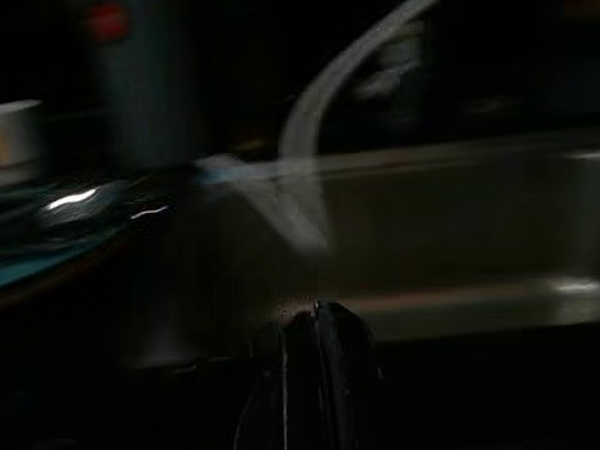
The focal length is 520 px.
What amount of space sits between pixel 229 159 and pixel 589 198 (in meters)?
0.416

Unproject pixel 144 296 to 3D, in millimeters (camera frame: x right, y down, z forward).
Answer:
(-101, 46, 327)

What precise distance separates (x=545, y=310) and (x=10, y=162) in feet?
2.104

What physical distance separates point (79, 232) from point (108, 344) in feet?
0.315

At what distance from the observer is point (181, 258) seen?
429 millimetres

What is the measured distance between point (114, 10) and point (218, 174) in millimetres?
196

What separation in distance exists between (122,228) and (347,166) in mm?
326

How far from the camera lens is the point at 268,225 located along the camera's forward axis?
1.922 feet

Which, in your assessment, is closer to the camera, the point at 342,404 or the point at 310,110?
the point at 342,404

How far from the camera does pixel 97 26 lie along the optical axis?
1.684 feet

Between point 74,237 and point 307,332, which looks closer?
point 307,332

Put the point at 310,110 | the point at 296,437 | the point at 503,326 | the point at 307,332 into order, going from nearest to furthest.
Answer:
the point at 296,437, the point at 307,332, the point at 310,110, the point at 503,326

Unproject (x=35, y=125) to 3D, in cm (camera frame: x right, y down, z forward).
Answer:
(-30.2, -11.3, 57.4)

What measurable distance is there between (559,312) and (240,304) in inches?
14.93

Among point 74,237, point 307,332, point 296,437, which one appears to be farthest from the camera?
point 74,237

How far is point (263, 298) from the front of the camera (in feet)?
2.012

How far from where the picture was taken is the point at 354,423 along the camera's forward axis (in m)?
0.071

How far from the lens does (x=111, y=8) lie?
0.501 meters

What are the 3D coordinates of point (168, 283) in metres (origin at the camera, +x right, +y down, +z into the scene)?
(-0.097, 0.043, 0.371)

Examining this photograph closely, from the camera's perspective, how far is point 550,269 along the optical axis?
2.118 feet

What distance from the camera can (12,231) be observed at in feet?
1.103

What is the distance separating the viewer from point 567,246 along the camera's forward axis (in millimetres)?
634
